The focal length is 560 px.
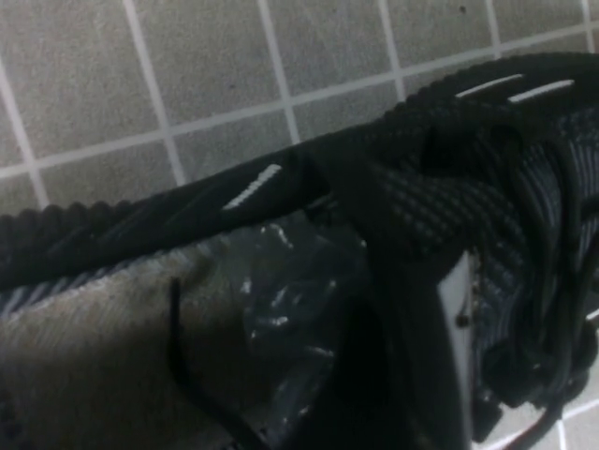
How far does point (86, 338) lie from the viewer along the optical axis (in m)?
0.163

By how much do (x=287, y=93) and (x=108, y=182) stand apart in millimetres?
61

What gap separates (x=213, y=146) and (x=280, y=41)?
3.8 cm

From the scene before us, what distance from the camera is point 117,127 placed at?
0.164 metres

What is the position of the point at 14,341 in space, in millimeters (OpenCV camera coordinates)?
(-77, 31, 158)

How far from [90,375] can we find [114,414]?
14mm

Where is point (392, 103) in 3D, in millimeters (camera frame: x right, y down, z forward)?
(33, -42, 186)

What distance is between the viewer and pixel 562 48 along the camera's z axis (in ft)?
0.659

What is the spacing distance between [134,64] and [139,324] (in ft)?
0.248

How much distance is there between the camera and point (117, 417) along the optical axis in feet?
0.546

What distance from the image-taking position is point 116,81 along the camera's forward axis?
0.162 m

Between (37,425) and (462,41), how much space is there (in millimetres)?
178

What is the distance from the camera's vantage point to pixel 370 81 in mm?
183

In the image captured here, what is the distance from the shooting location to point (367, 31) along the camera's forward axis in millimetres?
181

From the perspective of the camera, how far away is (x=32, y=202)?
0.159m

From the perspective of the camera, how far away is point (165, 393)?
0.169 m

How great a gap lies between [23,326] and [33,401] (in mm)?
22

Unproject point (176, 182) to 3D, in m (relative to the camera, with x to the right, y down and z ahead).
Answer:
(-0.035, -0.015, 0.170)
